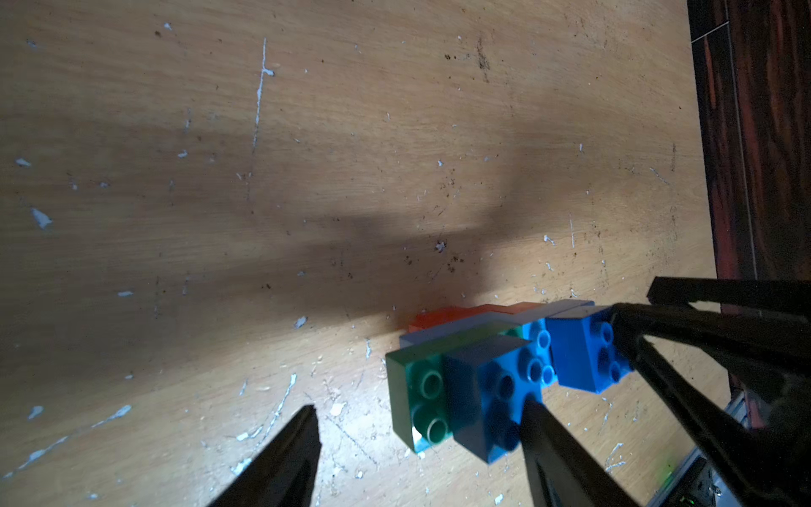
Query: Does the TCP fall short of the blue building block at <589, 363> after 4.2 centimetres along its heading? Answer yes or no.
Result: no
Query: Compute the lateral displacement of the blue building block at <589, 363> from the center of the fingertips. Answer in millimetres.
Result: right: 78 millimetres
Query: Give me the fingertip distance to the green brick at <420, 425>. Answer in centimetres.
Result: 0.3 centimetres
